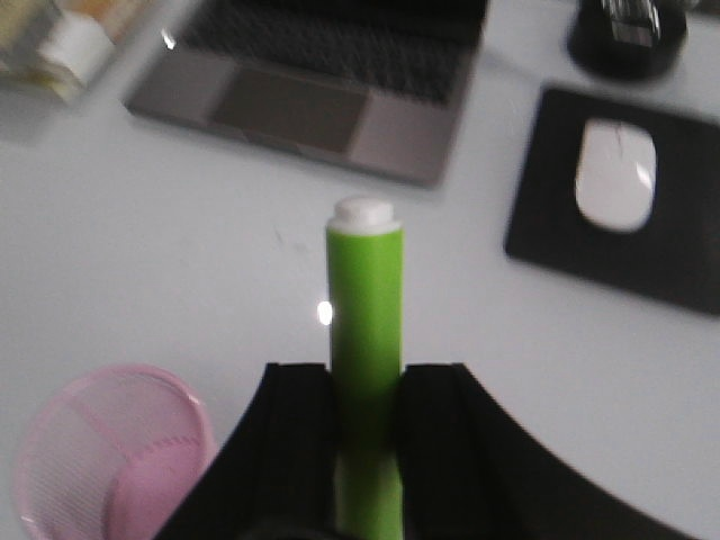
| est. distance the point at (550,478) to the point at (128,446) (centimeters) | 30.1 |
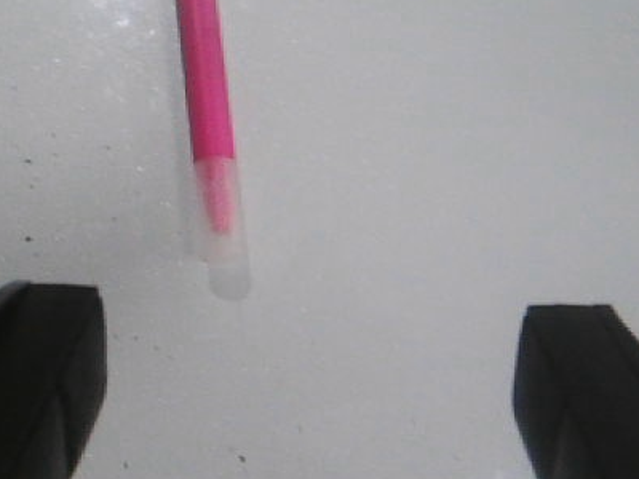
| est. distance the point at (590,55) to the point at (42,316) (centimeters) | 26.7 |
